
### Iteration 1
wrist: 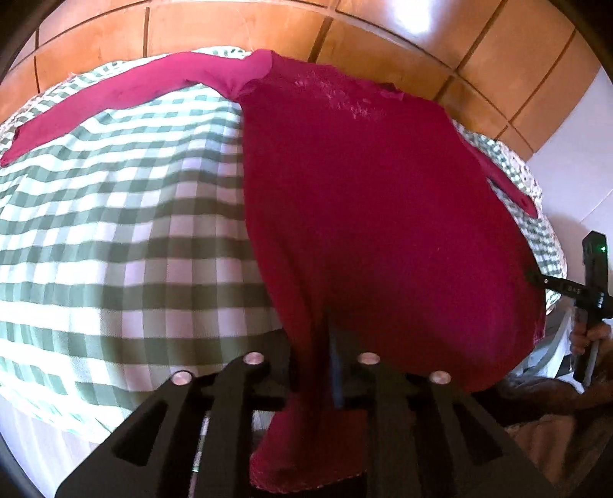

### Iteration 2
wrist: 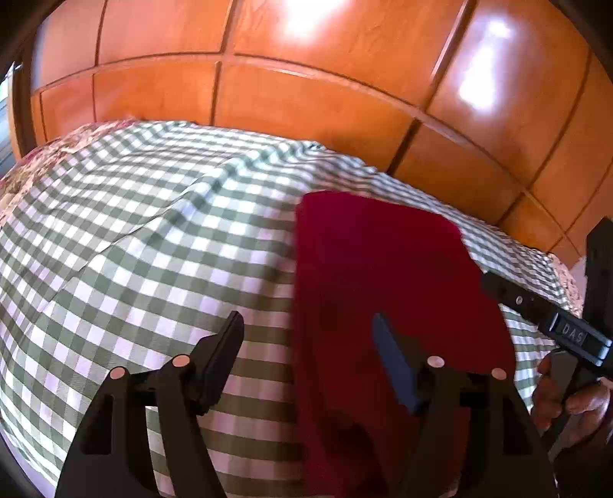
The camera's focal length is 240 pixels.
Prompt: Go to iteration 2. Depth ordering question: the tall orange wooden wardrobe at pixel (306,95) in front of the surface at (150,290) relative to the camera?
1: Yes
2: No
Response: 2

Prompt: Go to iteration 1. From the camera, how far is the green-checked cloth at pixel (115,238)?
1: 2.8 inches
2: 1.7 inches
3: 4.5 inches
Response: 3

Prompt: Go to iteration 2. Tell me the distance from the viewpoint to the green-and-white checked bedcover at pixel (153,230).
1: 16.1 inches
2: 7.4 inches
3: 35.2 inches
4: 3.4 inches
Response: 2

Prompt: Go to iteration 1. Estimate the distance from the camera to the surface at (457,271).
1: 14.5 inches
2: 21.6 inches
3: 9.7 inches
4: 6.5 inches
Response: 4

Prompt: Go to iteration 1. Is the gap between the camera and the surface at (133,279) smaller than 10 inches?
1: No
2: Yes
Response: 2

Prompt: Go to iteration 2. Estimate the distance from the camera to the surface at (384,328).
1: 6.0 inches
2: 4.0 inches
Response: 2

